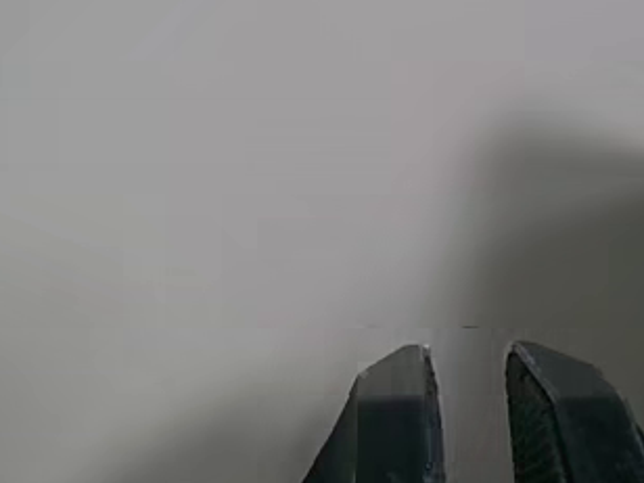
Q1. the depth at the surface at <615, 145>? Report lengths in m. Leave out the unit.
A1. 0.150

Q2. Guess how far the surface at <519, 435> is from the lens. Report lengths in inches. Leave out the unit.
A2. 3.4

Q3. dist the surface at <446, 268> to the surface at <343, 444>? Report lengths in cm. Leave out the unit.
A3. 6.8

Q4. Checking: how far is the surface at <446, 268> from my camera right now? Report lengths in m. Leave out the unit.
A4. 0.139

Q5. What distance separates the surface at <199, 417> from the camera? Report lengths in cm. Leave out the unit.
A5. 11.9

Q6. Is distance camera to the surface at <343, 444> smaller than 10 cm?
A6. Yes

